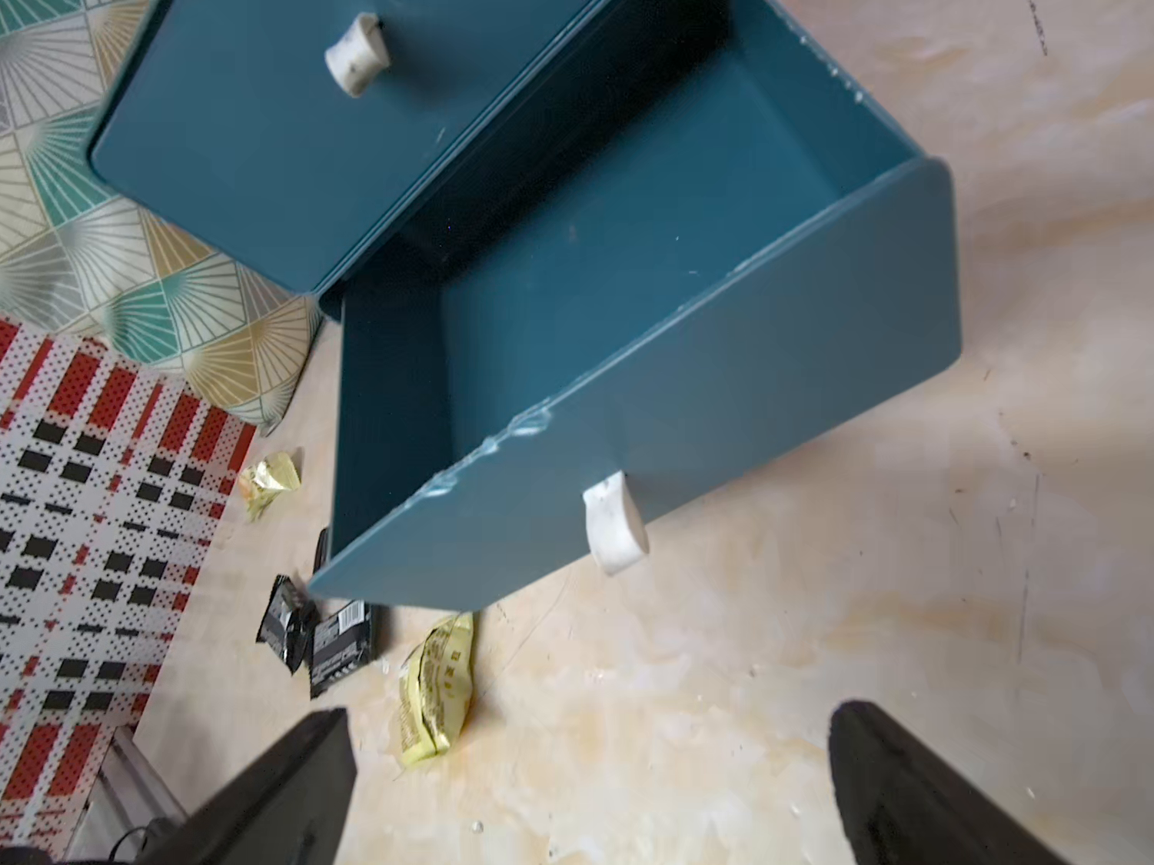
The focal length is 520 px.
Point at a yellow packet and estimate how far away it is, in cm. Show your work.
Location: (438, 664)
Opposite edges: (401, 688), (472, 690)
Span in pixels = sqrt((472 - 401)^2 + (690 - 688)^2) = 71 px
Physical span ≈ 3.8 cm
Distance = focal length * physical span / span in pixels = 520 * 3.8 / 71 = 27.8 cm
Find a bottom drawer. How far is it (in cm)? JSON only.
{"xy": [710, 293], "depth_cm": 9.8}
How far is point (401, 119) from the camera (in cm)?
16.5
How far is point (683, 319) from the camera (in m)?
0.100
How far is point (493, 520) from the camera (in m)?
0.147
